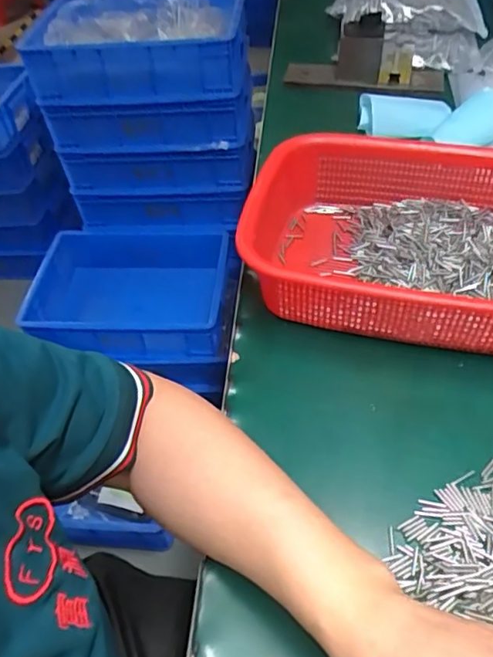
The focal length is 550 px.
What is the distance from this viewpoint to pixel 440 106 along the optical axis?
656 millimetres

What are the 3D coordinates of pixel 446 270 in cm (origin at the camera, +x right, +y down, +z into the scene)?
(17.1, -5.0, 46.7)

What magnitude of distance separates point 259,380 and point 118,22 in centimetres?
101.4

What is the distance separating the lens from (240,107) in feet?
3.635

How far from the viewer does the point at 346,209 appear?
1.814ft

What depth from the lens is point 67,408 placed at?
30.2 cm

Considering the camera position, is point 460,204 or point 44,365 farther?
point 460,204

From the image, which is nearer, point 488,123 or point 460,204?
point 460,204

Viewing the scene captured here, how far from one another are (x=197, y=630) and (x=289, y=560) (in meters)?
0.084

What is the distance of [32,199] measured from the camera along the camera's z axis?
142.4 cm

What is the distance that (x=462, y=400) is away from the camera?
0.402 m

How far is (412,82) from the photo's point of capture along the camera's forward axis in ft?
2.430

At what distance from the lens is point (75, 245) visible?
1.287 m

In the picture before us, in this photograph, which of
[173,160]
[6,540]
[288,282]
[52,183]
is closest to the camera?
[6,540]

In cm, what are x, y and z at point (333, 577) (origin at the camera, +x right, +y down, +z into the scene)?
(4.1, 11.8, 26.0)

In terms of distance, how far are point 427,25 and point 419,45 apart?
0.087ft

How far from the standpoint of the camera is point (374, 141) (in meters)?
0.526

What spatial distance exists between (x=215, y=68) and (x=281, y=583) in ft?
3.141

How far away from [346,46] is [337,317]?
46.2cm

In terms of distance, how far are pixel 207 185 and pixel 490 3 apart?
609 millimetres

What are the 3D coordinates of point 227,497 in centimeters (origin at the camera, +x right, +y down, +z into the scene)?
(-1.1, 9.3, 30.3)

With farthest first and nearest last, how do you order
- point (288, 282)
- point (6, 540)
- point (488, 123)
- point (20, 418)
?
point (488, 123) → point (288, 282) → point (20, 418) → point (6, 540)

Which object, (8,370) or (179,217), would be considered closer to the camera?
(8,370)
